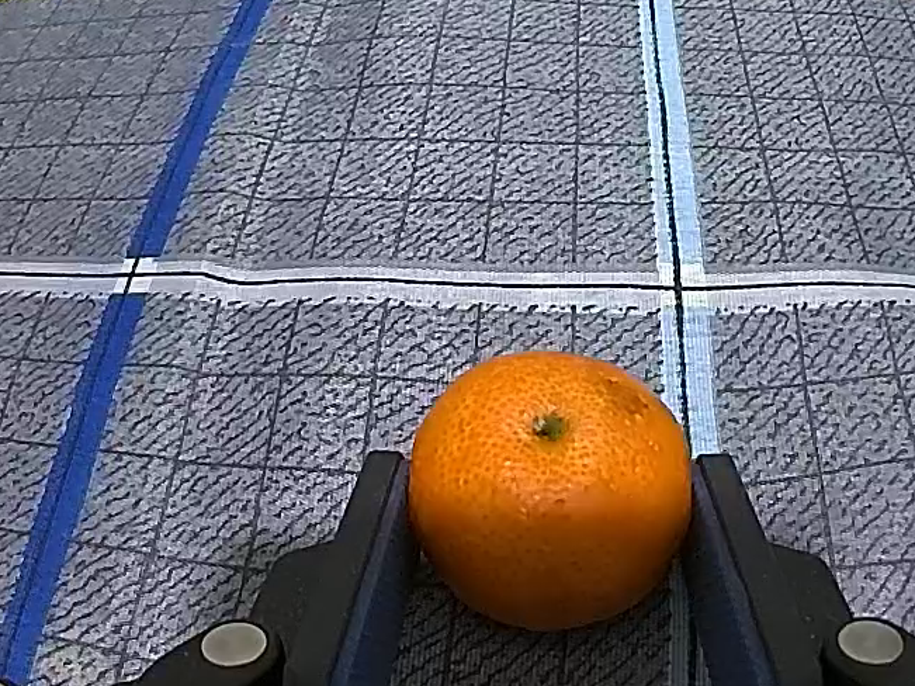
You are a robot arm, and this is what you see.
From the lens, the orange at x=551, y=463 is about 102 mm away.
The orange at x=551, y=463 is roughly 35 mm across.
